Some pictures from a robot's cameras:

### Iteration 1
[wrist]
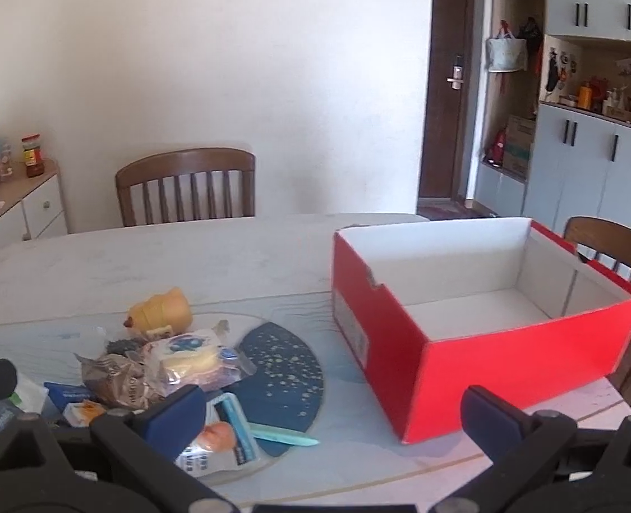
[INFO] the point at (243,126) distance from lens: 1302 millimetres

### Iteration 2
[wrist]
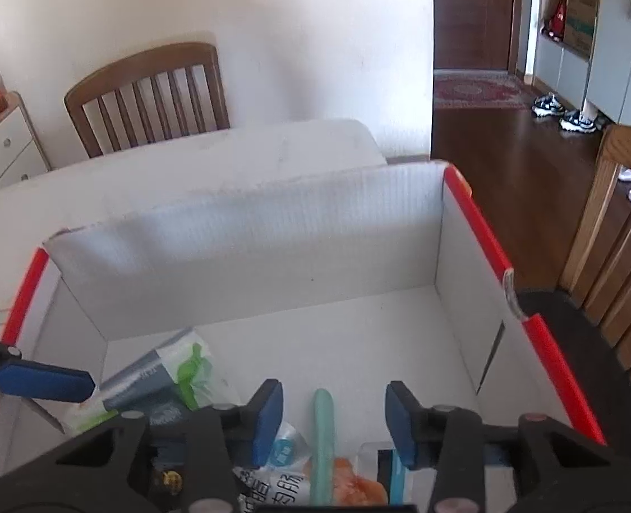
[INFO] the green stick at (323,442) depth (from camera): 213 millimetres
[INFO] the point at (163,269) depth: 268 millimetres
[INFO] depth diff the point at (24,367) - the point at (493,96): -2175 millimetres

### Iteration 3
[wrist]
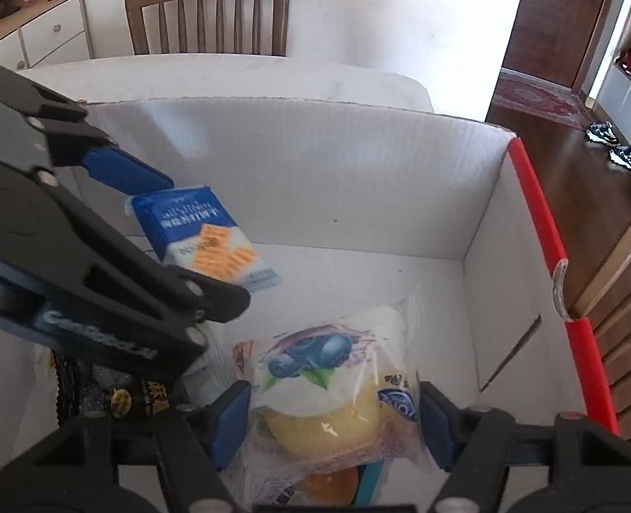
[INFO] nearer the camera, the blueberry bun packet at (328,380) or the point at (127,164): the blueberry bun packet at (328,380)
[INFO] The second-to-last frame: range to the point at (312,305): 308 millimetres
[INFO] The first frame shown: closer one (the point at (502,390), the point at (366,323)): the point at (502,390)
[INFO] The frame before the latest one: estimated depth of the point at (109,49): 993 millimetres
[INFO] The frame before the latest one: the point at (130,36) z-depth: 982 millimetres
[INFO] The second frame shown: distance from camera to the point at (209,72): 1021 millimetres
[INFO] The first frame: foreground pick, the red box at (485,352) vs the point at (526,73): the red box at (485,352)
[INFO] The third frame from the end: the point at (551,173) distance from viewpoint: 2238 millimetres
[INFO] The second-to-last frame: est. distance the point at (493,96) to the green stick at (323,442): 2638 millimetres
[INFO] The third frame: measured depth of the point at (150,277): 118 millimetres
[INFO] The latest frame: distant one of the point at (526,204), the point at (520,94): the point at (520,94)
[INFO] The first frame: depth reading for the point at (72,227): 1300 millimetres
